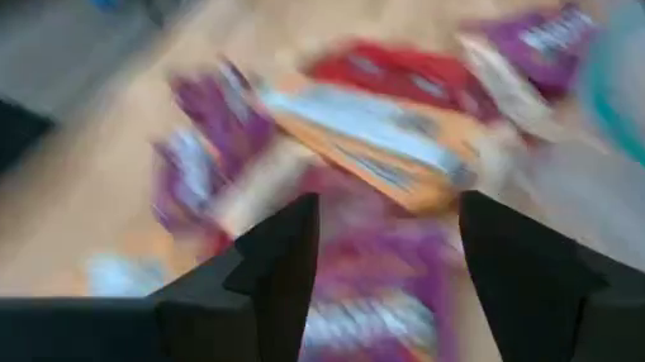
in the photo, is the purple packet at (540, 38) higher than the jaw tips yes
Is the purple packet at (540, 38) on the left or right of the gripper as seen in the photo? right
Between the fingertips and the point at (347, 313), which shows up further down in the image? the point at (347, 313)
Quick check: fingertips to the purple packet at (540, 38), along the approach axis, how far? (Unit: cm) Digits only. 16.3
